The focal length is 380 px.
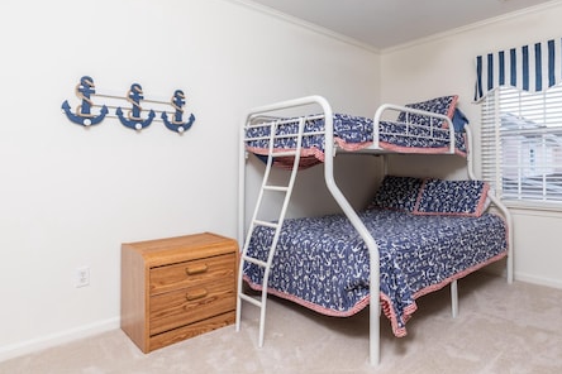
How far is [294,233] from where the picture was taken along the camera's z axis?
258cm

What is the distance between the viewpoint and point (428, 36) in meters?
3.66

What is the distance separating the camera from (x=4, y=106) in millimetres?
2181

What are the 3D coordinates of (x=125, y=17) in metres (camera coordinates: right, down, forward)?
(-0.98, -1.09, 2.52)

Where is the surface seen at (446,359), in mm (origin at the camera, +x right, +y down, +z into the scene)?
(874, 907, 1992)

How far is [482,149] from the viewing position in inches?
132

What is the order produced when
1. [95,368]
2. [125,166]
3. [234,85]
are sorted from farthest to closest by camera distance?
[234,85], [125,166], [95,368]

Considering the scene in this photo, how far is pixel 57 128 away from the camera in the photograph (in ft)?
7.65

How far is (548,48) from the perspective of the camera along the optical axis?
285cm

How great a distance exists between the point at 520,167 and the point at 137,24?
126 inches

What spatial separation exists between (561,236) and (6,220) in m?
3.79

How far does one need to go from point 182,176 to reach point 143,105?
1.77 ft

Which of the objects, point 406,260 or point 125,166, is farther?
point 125,166

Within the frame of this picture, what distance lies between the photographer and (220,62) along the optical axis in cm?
295

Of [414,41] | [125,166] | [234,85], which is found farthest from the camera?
[414,41]

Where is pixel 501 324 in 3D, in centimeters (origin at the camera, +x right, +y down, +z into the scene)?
(142, 88, 237)

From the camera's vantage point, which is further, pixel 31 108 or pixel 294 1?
pixel 294 1

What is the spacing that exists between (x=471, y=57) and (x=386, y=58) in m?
1.00

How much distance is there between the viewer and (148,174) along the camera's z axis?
265 cm

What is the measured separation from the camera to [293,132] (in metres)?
2.45

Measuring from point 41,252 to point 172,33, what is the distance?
158cm

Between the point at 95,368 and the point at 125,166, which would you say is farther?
the point at 125,166

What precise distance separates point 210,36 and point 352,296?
211 cm
